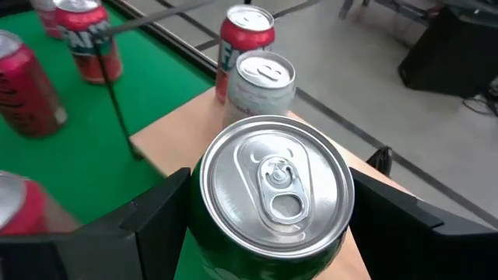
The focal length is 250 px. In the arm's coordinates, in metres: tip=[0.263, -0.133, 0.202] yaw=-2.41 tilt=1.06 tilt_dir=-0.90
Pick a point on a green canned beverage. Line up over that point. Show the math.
Green canned beverage: at (271, 187)
Going straight down, the gripper lands at: (272, 180)
Offset right in the image ≈ -0.004 m
Offset up in the image ≈ -0.015 m
Image right, in the arm's axes = (cos(yaw), sin(yaw)) = (cos(-2.41), sin(-2.41)) = (-0.744, -0.668)
Image up, in the arm's axes = (-sin(yaw), cos(yaw)) = (0.668, -0.744)
Move = offset right × image right + offset up × image up = -0.004 × (-0.744, -0.668) + (-0.015) × (0.668, -0.744) = (-0.007, 0.014) m
Goal = tip + move = (0.263, -0.133) + (-0.007, 0.014) = (0.256, -0.119) m
Length of the move = √((-0.007)² + 0.014²) = 0.016 m
Lined up already (within 0.02 m)? 0.016 < 0.02, so yes
